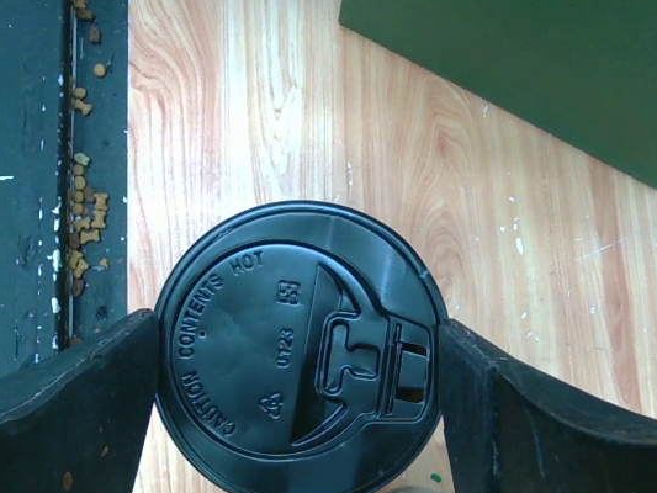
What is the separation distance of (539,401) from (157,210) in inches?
9.16

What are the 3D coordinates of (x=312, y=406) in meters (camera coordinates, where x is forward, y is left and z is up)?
(0.137, 0.004, -0.042)

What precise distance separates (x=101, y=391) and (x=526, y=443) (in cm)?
7.9

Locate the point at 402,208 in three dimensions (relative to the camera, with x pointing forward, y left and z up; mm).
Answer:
(292, -40, 20)

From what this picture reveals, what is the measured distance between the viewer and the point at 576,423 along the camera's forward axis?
0.234 ft

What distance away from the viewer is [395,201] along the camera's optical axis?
0.957 feet

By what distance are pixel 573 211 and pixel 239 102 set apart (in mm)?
197

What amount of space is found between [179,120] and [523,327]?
0.714ft

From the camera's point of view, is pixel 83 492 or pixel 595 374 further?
pixel 595 374

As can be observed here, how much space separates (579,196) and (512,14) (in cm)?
11.9

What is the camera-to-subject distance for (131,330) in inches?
4.88

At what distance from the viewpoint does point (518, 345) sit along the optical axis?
0.287m

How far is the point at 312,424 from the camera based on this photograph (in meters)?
0.136

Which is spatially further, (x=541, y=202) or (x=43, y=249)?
(x=541, y=202)

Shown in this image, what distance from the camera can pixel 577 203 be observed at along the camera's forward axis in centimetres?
30.4

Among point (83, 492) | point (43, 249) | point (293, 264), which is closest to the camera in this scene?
point (83, 492)

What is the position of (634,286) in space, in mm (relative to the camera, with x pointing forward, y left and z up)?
(300, -173, -23)

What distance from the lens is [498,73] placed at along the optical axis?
279mm

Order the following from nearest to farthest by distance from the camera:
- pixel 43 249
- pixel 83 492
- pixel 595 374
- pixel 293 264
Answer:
1. pixel 83 492
2. pixel 293 264
3. pixel 43 249
4. pixel 595 374

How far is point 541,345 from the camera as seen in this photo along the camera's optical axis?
28.9 cm

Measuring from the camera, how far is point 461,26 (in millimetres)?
259

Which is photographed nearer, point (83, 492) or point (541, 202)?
point (83, 492)
